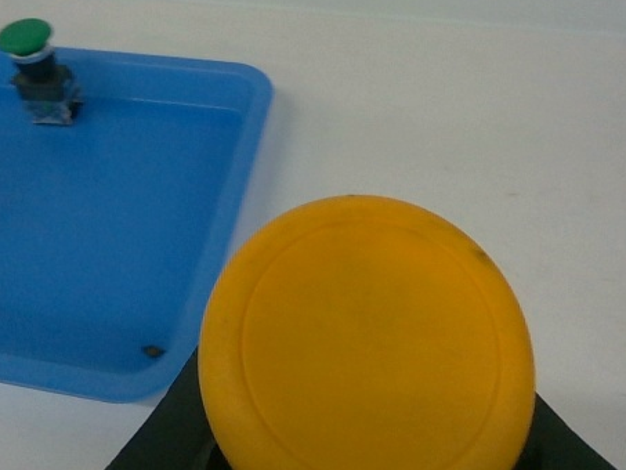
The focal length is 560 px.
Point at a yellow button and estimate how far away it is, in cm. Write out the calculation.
Pixel: (366, 340)
Edges: (199, 344), (531, 344)
Apparent size = 531 − 199 = 332 px
True size ≈ 3.9 cm
Distance = focal length × true size / apparent size = 560 × 3.9 / 332 = 6.6 cm
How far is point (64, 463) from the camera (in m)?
0.272
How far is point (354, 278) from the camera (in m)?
0.067
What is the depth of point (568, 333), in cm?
31.2
